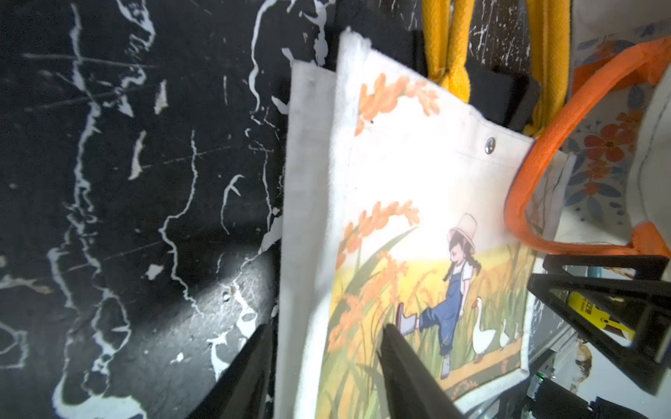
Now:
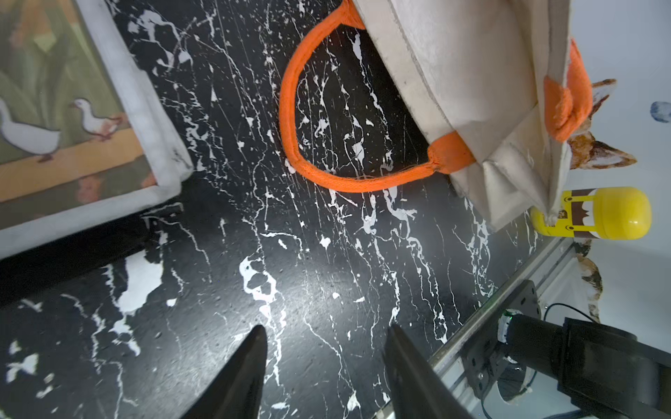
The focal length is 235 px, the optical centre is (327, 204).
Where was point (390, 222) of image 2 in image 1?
hidden
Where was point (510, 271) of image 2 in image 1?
[544, 338]
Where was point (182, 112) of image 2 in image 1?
hidden
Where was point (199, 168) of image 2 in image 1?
hidden
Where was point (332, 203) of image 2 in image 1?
hidden
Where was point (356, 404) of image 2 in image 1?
out of view
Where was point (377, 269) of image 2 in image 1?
hidden
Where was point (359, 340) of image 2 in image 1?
hidden
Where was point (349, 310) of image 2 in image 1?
hidden
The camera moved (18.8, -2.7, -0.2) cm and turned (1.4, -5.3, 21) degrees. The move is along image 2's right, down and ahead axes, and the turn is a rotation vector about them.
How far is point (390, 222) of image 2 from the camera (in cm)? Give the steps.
Match in image 1: hidden, so can't triangulate
Estimated depth ≈ 26.8 cm
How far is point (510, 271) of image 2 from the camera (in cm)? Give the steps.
Match in image 1: (544, 338)
Lens distortion: small, but non-square pixels can throw off triangulation
Estimated depth ≈ 38.2 cm
